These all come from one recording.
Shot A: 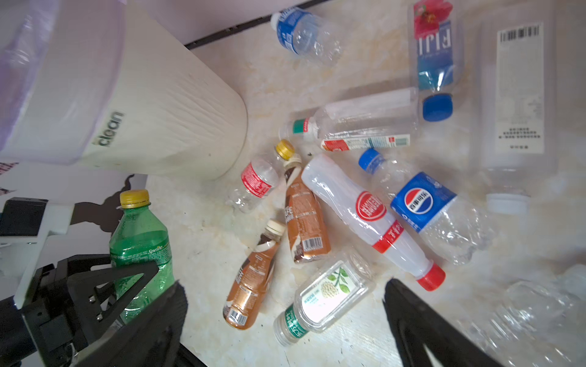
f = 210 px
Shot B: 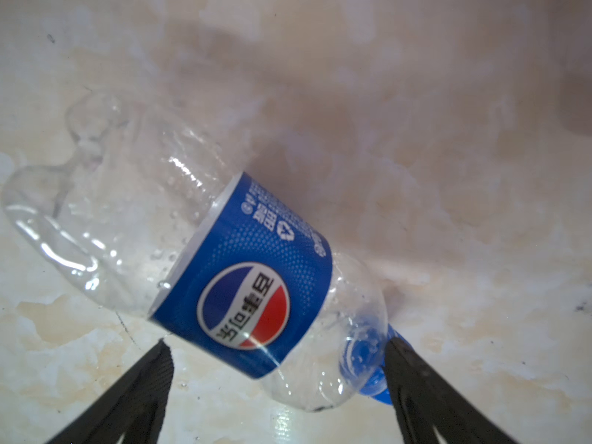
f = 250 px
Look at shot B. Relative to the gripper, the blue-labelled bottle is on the left.
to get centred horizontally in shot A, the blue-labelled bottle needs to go left.
